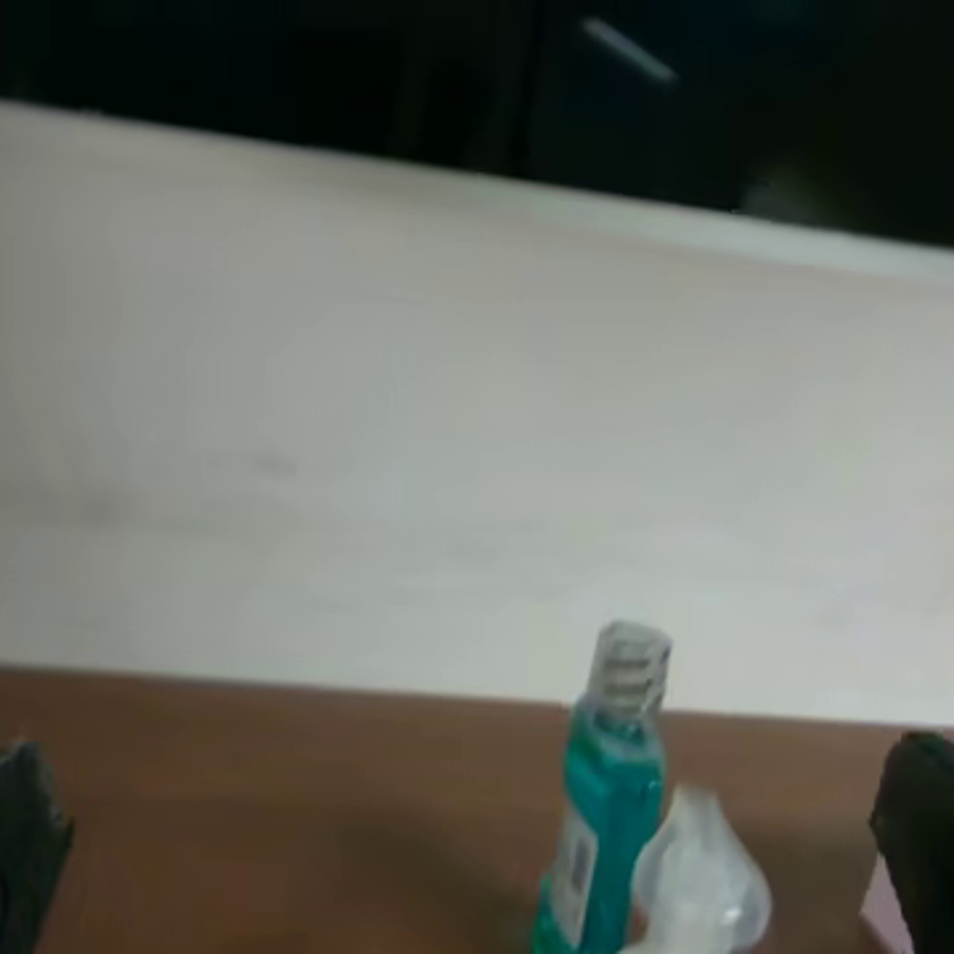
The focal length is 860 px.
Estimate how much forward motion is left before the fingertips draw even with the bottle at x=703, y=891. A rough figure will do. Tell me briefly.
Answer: 8 centimeters or so.
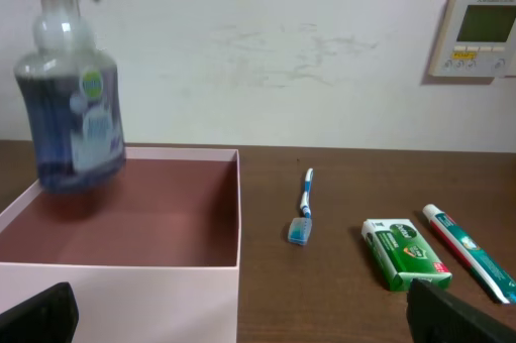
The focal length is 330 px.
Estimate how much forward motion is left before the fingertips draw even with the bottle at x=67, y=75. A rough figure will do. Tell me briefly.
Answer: 18 centimeters or so.
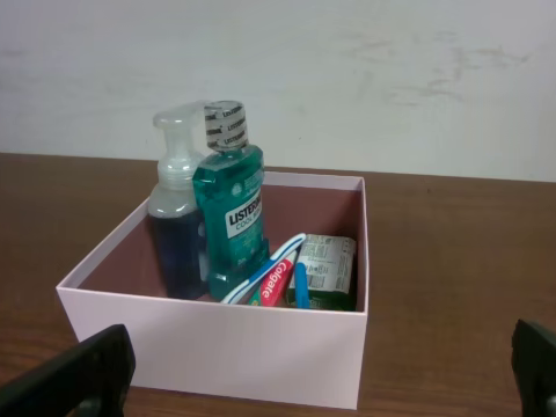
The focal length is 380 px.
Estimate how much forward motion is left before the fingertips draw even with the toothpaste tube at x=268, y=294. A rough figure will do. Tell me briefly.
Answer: 20 centimeters or so.
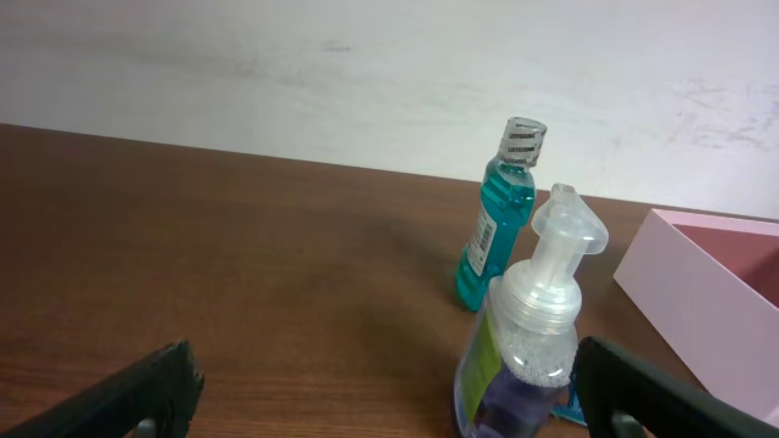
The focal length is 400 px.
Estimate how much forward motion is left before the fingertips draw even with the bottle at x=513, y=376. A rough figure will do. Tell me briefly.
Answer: 7 centimeters or so.
